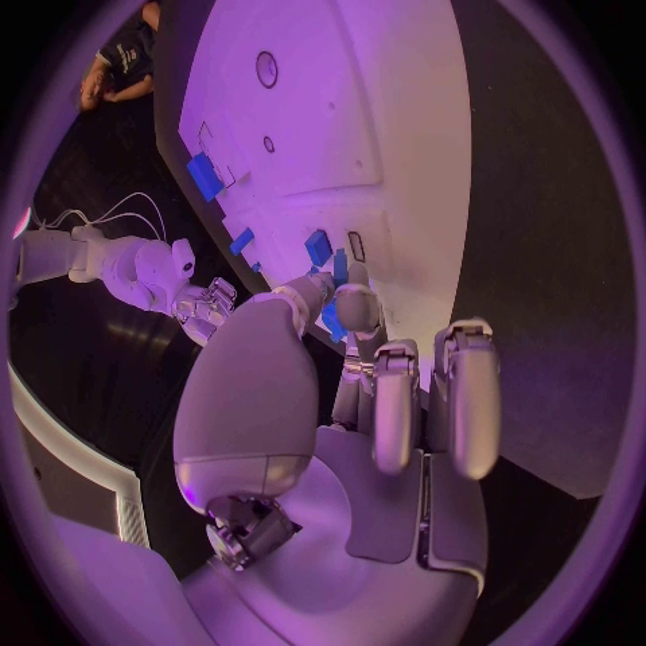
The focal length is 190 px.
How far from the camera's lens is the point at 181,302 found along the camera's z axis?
0.26 metres

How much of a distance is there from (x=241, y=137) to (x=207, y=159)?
0.11m

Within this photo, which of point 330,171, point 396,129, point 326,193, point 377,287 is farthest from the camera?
point 377,287

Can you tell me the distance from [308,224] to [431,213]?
10.7 centimetres

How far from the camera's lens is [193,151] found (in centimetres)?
20.4

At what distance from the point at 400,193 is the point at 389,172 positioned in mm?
12

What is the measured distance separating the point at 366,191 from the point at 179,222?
130.7 cm

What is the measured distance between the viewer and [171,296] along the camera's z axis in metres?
0.27

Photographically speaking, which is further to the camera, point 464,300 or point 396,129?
point 464,300

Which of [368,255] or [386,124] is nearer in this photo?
[386,124]

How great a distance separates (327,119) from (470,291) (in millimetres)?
129

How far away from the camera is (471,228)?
3.04 inches

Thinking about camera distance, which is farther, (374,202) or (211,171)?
(211,171)

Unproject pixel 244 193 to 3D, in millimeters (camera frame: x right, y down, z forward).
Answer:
(-111, -141, 209)

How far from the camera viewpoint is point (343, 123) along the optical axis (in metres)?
0.08

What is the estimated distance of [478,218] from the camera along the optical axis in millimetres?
71

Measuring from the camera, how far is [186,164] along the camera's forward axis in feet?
0.91

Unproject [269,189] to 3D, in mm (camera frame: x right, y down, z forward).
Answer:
(-60, -115, 170)

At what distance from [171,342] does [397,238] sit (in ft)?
5.10

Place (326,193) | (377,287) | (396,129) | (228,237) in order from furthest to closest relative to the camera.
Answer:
(228,237) → (377,287) → (326,193) → (396,129)

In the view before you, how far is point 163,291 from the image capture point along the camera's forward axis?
259mm

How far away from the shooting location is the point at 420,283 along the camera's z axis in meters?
0.13

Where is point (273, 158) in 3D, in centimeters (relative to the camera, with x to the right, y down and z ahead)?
(-4.4, -11.2, 12.7)
